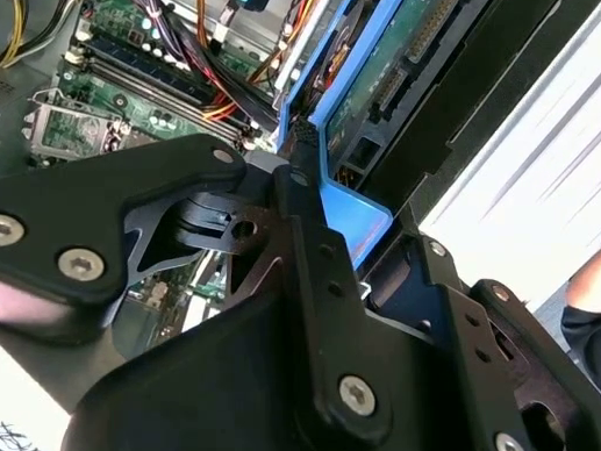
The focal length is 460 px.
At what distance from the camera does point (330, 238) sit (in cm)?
9.4

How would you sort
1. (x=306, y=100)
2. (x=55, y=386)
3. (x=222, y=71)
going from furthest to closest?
(x=222, y=71) → (x=306, y=100) → (x=55, y=386)

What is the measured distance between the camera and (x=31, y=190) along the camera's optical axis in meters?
0.074

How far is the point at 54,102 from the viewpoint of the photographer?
363 mm

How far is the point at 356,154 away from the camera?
0.458 ft

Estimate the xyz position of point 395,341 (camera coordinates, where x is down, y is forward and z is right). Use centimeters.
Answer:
(2.1, 8.6, 1.8)

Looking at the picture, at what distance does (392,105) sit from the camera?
130 millimetres

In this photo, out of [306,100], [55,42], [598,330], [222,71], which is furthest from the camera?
[598,330]

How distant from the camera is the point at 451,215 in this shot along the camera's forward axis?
0.456m

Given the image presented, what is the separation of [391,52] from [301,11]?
0.181 meters

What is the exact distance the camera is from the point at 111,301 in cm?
6.6

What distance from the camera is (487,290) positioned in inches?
4.49

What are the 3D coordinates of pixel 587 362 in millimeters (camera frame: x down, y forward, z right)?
(183, 616, 385)

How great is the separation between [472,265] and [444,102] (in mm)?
397

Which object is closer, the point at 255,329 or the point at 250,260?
the point at 255,329

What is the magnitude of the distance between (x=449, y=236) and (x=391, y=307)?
0.372 meters

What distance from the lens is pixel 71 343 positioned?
6.7 cm

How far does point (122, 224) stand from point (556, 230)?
48.4 cm

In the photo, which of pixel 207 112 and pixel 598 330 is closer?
pixel 207 112

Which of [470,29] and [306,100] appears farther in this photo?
[306,100]

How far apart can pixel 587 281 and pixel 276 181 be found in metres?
0.526

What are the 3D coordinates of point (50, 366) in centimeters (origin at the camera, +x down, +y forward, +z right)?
(1.9, 6.4, -3.4)

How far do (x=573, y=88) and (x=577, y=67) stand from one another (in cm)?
1.8
